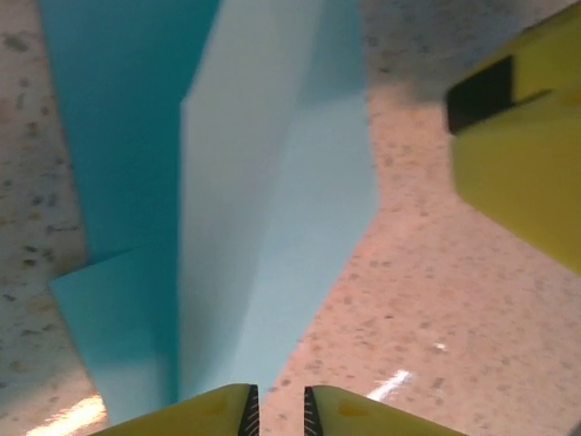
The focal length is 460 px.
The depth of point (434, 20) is 169 mm.
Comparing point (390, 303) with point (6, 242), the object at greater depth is point (390, 303).
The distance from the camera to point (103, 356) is 113 mm.
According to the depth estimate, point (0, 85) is 96 mm from the camera.
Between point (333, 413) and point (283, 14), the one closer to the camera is point (333, 413).
